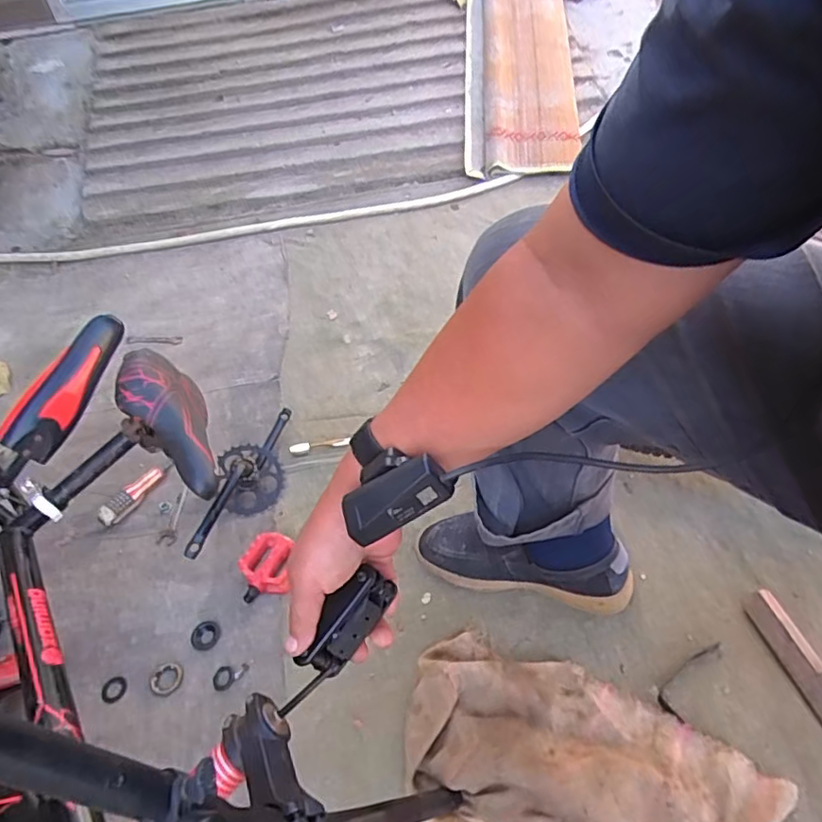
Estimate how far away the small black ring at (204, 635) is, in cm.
73.8
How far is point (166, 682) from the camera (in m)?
0.703
